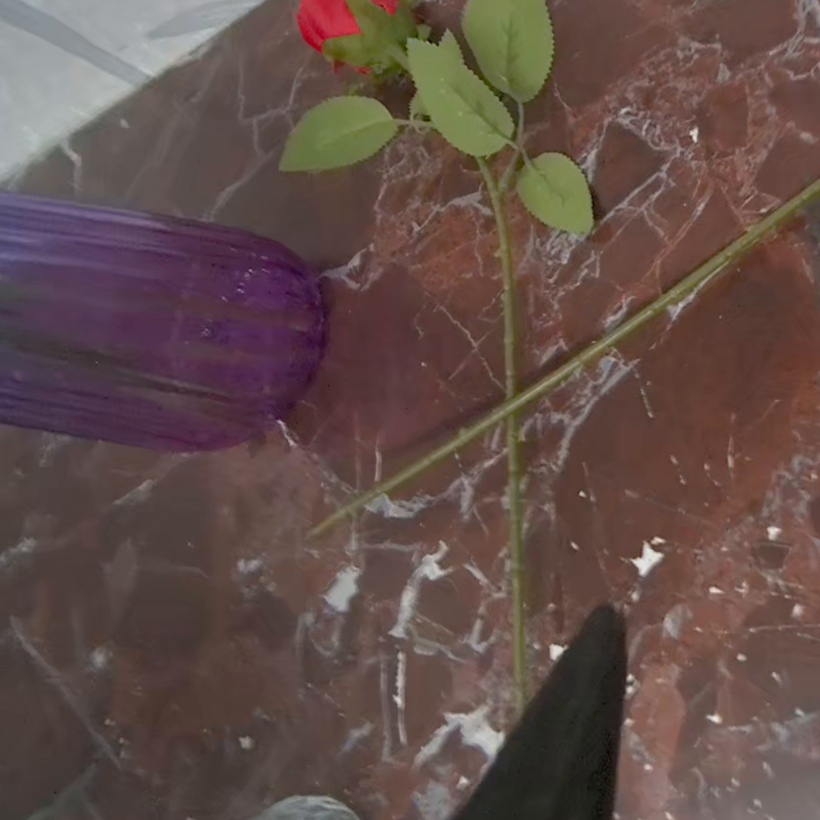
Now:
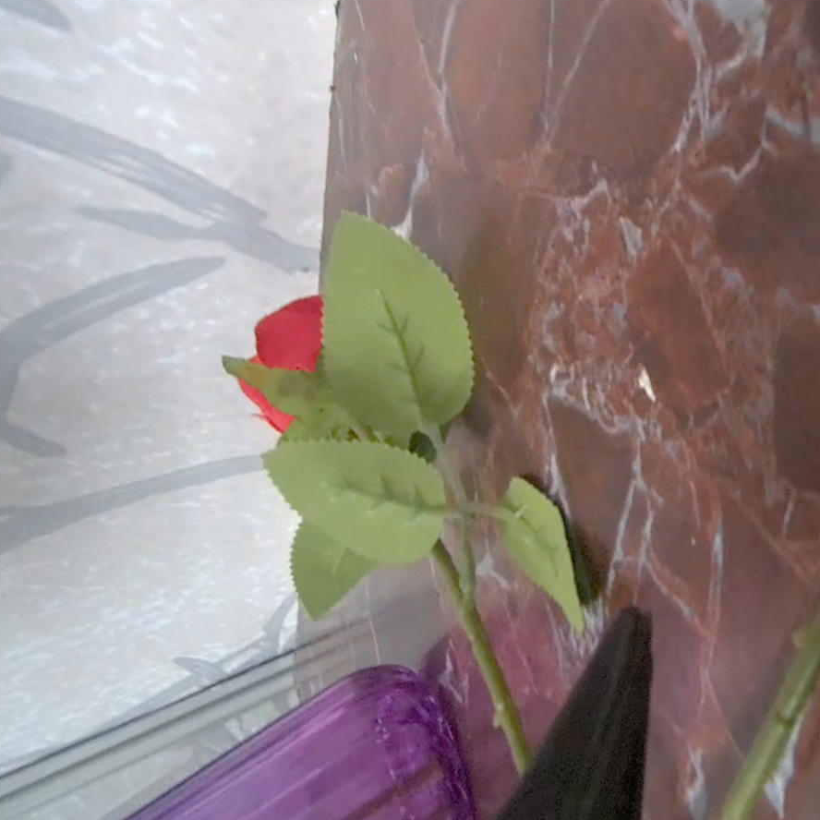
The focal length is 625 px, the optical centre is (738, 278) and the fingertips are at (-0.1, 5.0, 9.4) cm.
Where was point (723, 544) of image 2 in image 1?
[704, 207]
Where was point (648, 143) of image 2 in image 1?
[756, 44]
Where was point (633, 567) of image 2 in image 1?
[631, 211]
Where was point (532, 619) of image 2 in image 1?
[505, 233]
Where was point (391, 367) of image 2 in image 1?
[497, 51]
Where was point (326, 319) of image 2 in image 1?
out of view
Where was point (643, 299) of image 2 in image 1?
[713, 100]
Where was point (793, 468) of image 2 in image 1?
[761, 183]
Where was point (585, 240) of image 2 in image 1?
[691, 62]
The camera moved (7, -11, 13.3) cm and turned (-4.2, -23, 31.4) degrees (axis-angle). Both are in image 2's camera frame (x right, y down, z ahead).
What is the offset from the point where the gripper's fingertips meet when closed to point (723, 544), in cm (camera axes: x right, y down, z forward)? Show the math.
In image 1: (704, 207)
Lens distortion: small
With the camera's turn undone = (704, 207) rotated by (4.2, 23, -31.4) degrees = (903, 117)
Disparity in y = 117 - 544 = -427 px
Pixels from centre = 117 - 278 = -161 px
Depth = (focal length * move down - pixels from centre * move ahead) / disparity = (625 * (-11) - (-161) * 13.3) / (-427) = (-6875 - (-2141.3)) / (-427) = -4733.7 / (-427) = 11.1 cm
Right of the camera ~ -0.3 cm
Down from the camera ~ 4.4 cm
Offset = (right, down, depth) - fingertips = (-0.3, 4.4, 11.1) - (-0.1, 5.0, 9.4) = (-0.2, -0.6, 1.7) cm
Would the fingertips close on that exact spot? no
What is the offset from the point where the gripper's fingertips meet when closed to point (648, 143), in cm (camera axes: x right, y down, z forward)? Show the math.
In image 1: (756, 44)
Lens distortion: small
With the camera's turn undone = (756, 44) rotated by (4.2, 23, -31.4) degrees = (859, -65)
Disparity in x = 859 - 648 = 211 px
Pixels from centre = 859 - 738 = 121 px
Depth = (focal length * move right - pixels from centre * move ahead) / disparity = (625 * 7 - 121 * 13.3) / 211 = (4375 - 1609.3) / 211 = 2765.7 / 211 = 13.1 cm
Right of the camera = (x - centre x) * depth / focal length = (648 - 738) * 13.1 / 625 = -1.9 cm
Down from the camera = (y - centre y) * depth / focal length = (143 - 278) * 13.1 / 625 = -2.8 cm
Offset = (right, down, depth) - fingertips = (-1.9, -2.8, 13.1) - (-0.1, 5.0, 9.4) = (-1.8, -7.8, 3.7) cm
Would the fingertips close on that exact spot? no
